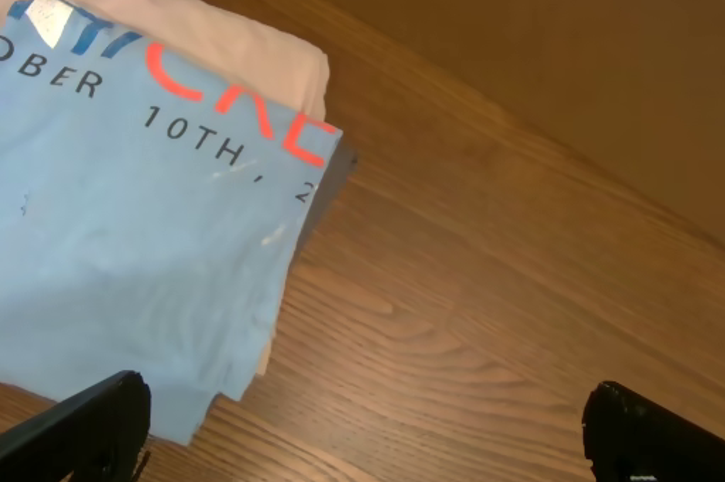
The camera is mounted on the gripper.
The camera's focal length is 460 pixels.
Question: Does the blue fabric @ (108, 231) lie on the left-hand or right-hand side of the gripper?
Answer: left

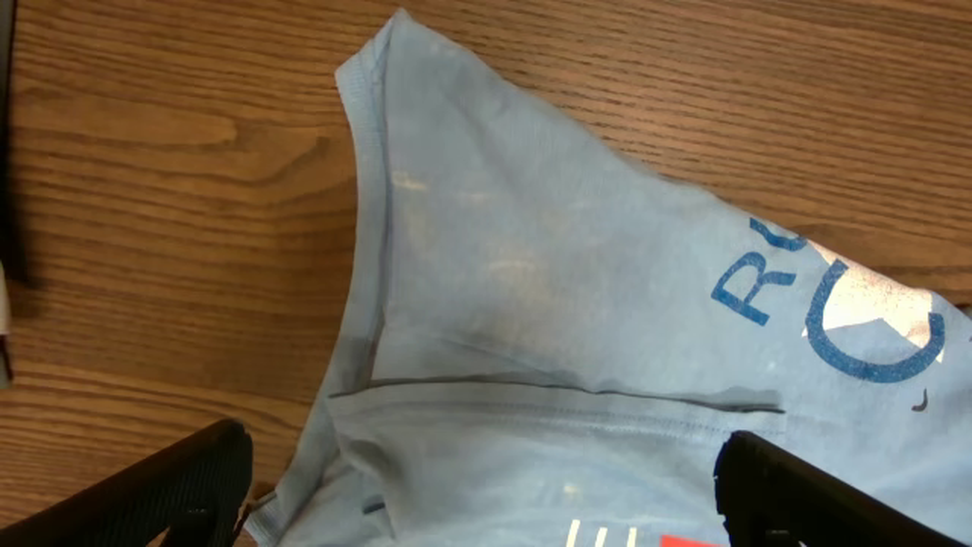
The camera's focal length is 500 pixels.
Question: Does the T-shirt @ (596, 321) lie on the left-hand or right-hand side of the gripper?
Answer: right

